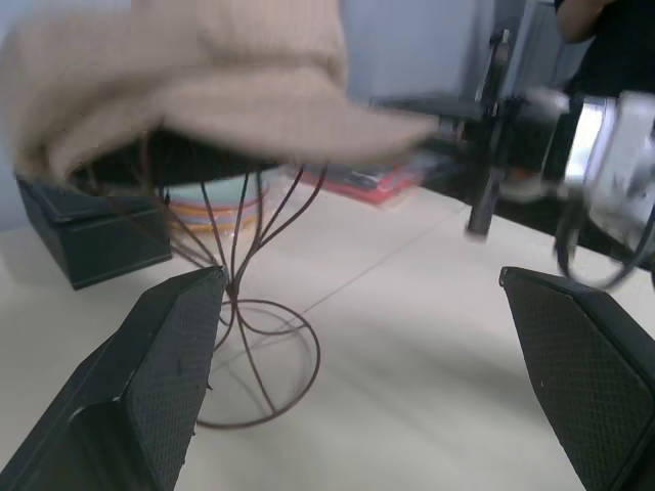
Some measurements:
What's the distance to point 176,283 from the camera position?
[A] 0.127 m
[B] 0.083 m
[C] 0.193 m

B

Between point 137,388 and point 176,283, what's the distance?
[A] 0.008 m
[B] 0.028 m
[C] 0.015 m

B

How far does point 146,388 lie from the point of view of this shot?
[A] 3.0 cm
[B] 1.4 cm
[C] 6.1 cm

C

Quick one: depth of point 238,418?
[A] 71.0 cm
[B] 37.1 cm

B

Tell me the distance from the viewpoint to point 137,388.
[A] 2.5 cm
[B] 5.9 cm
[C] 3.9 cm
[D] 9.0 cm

B

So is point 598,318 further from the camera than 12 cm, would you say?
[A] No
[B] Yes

A

